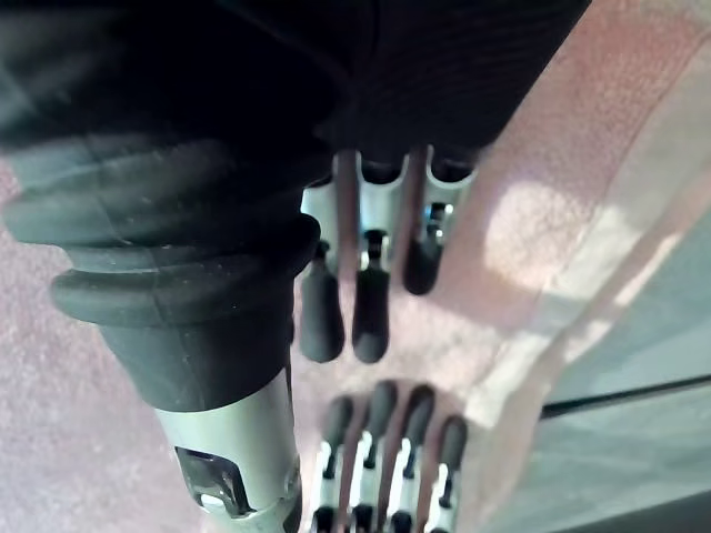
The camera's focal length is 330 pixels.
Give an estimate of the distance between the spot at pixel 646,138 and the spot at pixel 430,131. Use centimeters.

10.9 cm

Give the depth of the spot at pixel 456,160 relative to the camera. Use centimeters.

10.9 cm

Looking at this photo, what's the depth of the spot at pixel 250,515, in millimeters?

90 mm

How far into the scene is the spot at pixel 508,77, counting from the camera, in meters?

0.076 m

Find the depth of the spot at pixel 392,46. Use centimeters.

6.6 cm

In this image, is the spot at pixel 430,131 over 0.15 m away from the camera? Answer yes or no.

no

